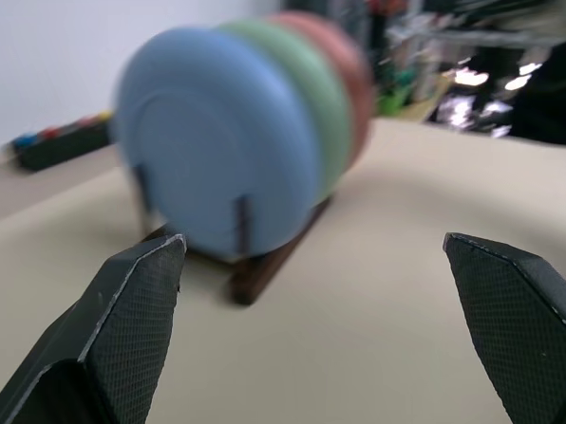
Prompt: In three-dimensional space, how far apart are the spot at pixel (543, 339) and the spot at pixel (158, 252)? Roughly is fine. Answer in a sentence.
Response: The spot at pixel (543, 339) and the spot at pixel (158, 252) are 0.08 m apart.

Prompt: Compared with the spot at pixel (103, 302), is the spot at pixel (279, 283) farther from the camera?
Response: yes

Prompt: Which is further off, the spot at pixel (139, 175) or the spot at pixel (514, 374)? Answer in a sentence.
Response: Comparing the spot at pixel (514, 374) and the spot at pixel (139, 175), the more distant object is the spot at pixel (139, 175).

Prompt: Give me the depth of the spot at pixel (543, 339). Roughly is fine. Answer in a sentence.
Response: The z-distance from the camera to the spot at pixel (543, 339) is 0.06 m.

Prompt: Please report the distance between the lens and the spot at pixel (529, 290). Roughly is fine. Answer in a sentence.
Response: The spot at pixel (529, 290) lies at roughly 0.07 m from the camera.

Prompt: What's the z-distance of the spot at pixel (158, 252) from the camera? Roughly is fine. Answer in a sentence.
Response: Looking through the camera, the spot at pixel (158, 252) is about 0.08 m away.

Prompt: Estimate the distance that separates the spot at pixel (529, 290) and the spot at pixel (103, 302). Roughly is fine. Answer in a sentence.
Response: The actual distance between the spot at pixel (529, 290) and the spot at pixel (103, 302) is close to 0.08 m.

